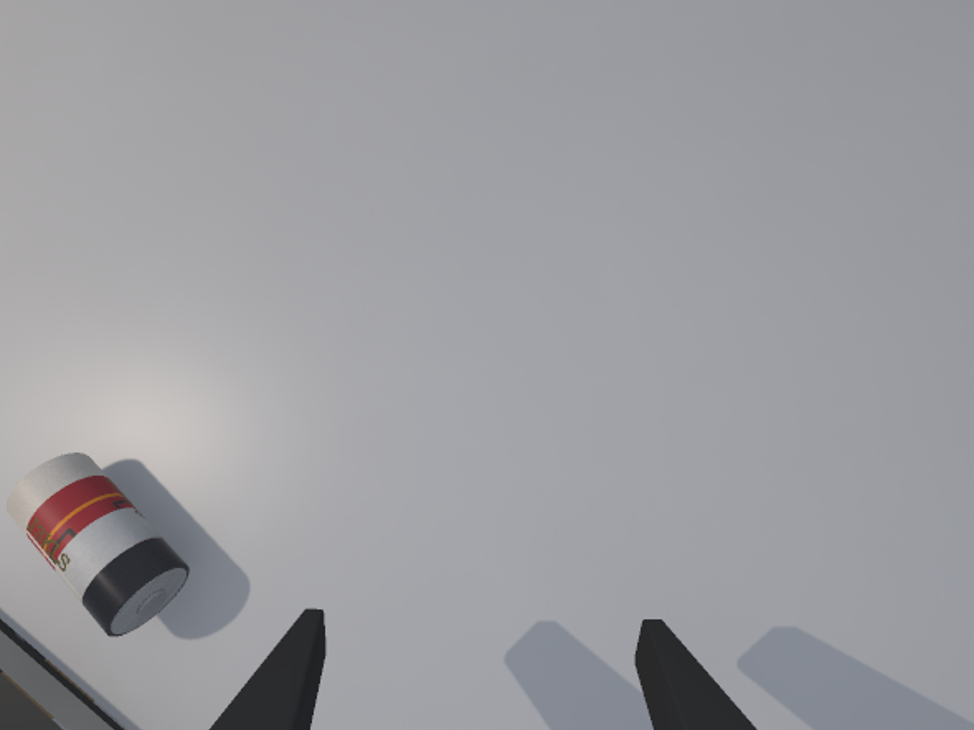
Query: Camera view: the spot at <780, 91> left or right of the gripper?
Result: Right.
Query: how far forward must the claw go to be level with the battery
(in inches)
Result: 1.4 inches.
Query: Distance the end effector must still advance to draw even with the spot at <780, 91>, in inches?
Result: 4.0 inches.
